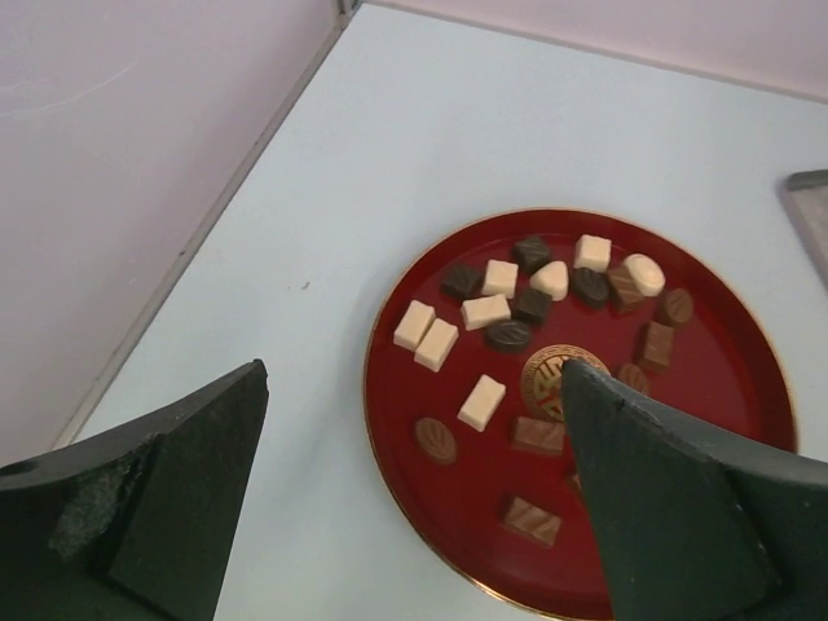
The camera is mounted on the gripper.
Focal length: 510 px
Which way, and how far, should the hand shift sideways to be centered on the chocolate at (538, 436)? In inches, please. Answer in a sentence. The arm's lateral step to align the jaws with the chocolate at (538, 436) is 3.3 inches right.
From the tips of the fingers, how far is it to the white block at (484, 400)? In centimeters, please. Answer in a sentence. The white block at (484, 400) is located 22.0 centimeters from the end effector's fingertips.
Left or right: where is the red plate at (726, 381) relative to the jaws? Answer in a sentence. Compared with the jaws, the red plate at (726, 381) is off to the right.
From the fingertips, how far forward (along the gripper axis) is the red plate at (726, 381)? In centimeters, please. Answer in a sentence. The red plate at (726, 381) lies ahead of the gripper tips, along the gripper axis, by 12.0 centimeters.
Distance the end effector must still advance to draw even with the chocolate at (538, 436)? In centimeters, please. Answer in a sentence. The approach-axis offset between the TCP and the chocolate at (538, 436) is 7.4 centimeters.
